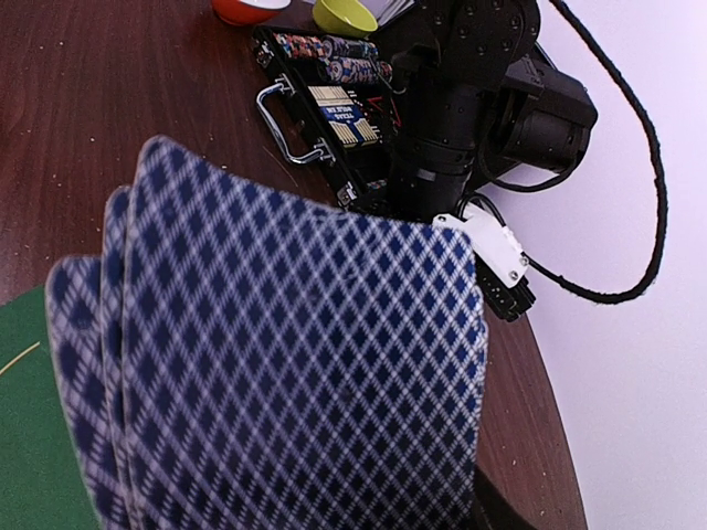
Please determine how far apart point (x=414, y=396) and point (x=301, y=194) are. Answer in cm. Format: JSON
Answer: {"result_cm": 32.4}
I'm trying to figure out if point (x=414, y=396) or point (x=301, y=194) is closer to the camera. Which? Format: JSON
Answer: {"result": "point (x=414, y=396)"}
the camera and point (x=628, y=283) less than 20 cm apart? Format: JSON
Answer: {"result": false}
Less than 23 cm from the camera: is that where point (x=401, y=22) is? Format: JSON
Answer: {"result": false}
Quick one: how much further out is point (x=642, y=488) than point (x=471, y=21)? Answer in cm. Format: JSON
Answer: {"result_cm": 24.3}
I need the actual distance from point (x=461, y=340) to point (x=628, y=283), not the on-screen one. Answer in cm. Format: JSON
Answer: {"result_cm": 51.2}
